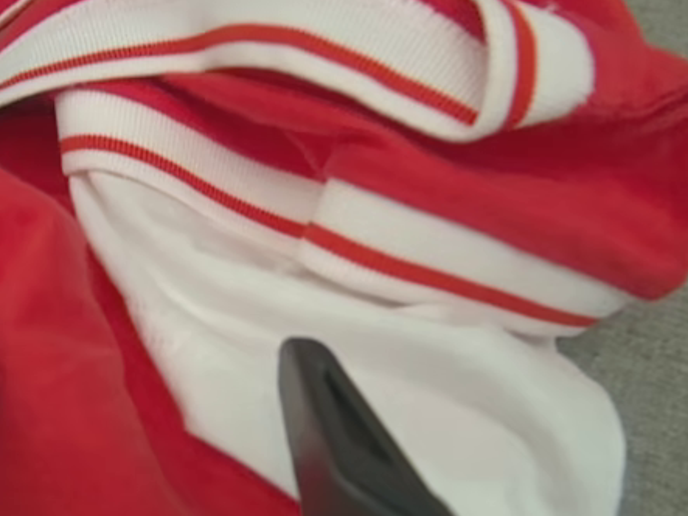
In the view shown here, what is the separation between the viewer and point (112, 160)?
14.4 cm

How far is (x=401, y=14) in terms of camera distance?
13.8 centimetres

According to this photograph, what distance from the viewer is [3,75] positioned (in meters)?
0.157

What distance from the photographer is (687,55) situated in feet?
0.711

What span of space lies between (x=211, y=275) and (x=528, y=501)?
0.061 metres

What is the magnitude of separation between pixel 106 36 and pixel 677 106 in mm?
102

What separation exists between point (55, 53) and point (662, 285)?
12.2 cm

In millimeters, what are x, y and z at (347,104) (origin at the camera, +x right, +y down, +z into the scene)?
(0, -27, 140)

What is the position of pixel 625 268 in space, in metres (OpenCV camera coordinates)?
(0.044, 0.002, 0.141)

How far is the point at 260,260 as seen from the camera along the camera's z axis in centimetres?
14.1

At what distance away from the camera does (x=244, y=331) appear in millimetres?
131

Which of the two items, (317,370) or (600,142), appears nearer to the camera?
(317,370)

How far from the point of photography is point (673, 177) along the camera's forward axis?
0.144 metres

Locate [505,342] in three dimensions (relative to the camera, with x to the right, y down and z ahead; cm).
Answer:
(2.4, 1.3, 12.9)

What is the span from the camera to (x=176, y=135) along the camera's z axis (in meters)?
0.148

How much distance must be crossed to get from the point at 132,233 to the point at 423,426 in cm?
6.1

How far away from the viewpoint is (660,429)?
0.538ft

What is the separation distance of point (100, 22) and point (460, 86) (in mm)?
74

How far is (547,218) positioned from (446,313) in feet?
0.071
